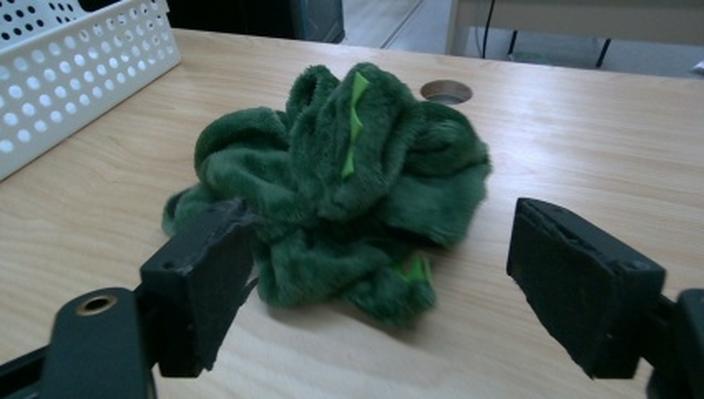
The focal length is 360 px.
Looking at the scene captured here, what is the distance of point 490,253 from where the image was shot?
21.0cm

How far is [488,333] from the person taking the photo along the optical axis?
0.577ft

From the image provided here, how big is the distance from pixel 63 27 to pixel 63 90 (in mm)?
52

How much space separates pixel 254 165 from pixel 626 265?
182 mm

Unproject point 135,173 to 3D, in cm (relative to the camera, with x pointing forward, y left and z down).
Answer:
(28.4, 17.1, -2.1)

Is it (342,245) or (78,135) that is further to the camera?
(78,135)

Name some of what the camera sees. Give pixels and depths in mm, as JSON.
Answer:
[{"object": "cloth", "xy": [332, 183], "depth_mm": 180}]

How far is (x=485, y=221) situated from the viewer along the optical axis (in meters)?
0.227

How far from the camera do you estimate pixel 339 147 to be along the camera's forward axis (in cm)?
17.8

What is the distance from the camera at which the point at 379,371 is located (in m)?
0.166

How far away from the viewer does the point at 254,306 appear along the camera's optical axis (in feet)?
0.637

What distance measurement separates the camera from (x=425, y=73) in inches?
14.89

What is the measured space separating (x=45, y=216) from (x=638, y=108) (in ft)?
1.556

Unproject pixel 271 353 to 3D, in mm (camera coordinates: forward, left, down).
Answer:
(176, 39, 75)

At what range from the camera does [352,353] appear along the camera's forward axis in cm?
17.3

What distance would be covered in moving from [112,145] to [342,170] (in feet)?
0.818

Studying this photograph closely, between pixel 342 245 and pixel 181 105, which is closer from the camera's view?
pixel 342 245

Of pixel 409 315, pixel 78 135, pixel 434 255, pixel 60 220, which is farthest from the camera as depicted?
pixel 78 135
